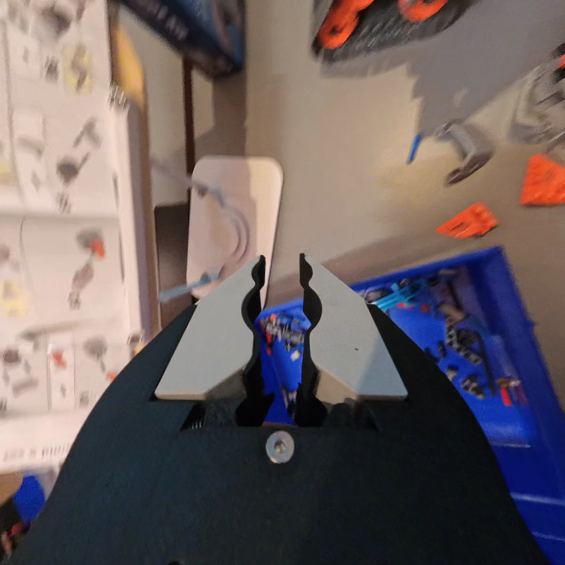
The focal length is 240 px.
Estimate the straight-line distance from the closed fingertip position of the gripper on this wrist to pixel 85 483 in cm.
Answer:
12.5

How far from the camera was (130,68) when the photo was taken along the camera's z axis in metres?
0.19

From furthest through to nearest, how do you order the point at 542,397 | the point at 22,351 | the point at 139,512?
the point at 22,351, the point at 542,397, the point at 139,512

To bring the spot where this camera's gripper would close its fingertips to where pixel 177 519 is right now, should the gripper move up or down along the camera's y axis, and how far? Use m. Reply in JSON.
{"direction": "down", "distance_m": 0.056}

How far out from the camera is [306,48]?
0.896ft

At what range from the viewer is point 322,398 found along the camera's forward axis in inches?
2.82

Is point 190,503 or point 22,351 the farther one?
point 22,351

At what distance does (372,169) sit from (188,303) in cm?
36.4

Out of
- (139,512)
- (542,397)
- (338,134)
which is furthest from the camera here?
(338,134)

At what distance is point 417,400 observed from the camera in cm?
6.1

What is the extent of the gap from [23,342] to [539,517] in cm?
42.7

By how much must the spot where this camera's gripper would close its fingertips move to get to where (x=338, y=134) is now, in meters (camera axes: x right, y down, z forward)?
(0.064, -0.153, 0.117)

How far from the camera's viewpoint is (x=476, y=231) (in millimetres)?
216

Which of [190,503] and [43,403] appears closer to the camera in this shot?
[190,503]

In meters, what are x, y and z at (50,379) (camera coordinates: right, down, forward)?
(-0.205, 0.085, 0.209)

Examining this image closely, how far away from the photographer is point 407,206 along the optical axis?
0.25 metres

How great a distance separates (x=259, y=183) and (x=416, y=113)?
0.19 m

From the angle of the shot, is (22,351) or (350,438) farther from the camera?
(22,351)

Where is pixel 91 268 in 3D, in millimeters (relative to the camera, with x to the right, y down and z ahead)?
(-158, -12, 196)

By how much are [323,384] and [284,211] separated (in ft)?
0.91

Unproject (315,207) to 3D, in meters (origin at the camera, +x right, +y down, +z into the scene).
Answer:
(0.041, -0.093, 0.294)

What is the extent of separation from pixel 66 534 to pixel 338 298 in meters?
0.09

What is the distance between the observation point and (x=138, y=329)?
0.672 ft

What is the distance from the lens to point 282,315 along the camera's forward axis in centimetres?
33.4

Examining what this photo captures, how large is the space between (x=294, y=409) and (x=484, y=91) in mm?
406

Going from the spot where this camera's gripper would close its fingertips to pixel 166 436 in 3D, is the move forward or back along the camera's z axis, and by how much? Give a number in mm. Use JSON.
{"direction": "back", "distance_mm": 98}

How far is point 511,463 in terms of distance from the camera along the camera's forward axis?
213mm
